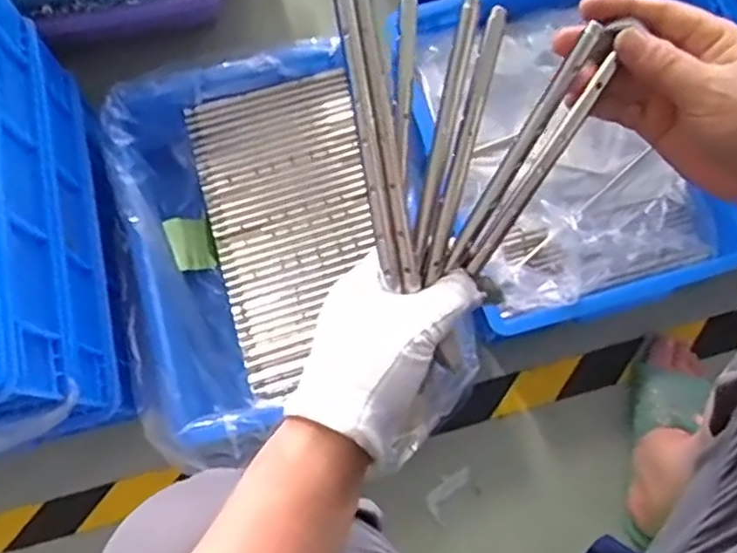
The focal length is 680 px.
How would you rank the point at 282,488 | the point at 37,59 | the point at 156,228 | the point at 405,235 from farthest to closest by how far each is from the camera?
the point at 156,228 → the point at 37,59 → the point at 405,235 → the point at 282,488

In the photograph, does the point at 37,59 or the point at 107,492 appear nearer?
the point at 37,59

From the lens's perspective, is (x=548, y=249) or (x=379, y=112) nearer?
(x=379, y=112)

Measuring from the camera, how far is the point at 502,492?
0.761m

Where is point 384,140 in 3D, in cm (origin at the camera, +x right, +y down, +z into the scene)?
(0.8, -6.7, 33.4)

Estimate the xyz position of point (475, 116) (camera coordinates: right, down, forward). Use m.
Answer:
(0.055, -0.082, 0.345)

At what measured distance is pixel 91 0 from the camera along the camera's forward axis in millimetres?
838

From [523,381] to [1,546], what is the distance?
0.619 meters

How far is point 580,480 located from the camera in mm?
773

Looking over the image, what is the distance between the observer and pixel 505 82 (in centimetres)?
83.0

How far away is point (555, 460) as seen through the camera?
77.4cm

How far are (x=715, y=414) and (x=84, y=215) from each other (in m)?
0.634

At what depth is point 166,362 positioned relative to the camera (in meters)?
0.719

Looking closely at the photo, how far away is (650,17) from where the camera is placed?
325mm

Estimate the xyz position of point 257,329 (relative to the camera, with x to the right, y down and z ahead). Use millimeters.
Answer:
(-121, 57, 750)

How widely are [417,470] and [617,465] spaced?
228mm

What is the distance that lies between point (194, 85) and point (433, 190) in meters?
0.511

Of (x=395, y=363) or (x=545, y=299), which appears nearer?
(x=395, y=363)

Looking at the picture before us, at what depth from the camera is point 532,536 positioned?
2.475ft

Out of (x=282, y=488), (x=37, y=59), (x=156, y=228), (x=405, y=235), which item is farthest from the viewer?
(x=156, y=228)

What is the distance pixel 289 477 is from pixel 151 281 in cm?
47.5

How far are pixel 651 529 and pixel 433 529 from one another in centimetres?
22.8

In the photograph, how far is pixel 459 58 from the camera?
0.334 meters
